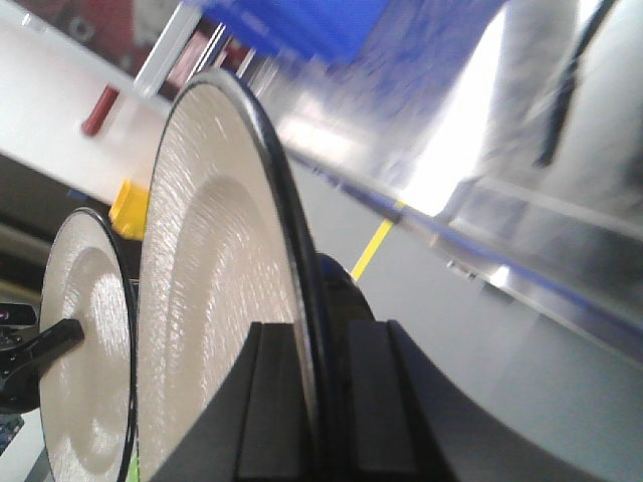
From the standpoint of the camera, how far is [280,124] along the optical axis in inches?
26.57

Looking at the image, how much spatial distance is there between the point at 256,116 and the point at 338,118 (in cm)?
44.7

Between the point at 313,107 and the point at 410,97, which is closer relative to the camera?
the point at 410,97

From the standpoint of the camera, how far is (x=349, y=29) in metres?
0.58

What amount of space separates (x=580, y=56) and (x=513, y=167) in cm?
8.0

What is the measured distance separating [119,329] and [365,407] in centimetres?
31.7

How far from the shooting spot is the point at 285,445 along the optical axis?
0.07 metres

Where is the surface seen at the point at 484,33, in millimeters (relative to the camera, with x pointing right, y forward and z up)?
(134, 407, 158)

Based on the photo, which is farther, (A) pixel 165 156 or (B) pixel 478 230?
(B) pixel 478 230

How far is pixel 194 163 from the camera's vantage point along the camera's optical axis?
0.669 ft

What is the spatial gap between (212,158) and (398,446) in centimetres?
14.0

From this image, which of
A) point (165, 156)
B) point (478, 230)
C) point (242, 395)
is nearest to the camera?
point (242, 395)

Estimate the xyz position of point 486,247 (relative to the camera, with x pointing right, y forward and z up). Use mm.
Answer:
(101, 302, -13)

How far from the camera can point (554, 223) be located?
27.3 cm

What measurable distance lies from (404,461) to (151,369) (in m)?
0.20

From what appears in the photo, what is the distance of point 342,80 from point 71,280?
0.36 m

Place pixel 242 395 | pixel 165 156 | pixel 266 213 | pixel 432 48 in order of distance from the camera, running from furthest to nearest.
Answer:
pixel 432 48, pixel 165 156, pixel 266 213, pixel 242 395

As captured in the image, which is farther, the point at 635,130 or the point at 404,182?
the point at 404,182

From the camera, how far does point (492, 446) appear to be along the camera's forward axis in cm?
6.7

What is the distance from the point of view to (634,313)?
0.22 m

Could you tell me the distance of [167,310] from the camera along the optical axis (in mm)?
242

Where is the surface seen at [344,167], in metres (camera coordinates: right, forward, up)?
(0.023, 0.495, 0.060)

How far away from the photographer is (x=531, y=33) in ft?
1.19
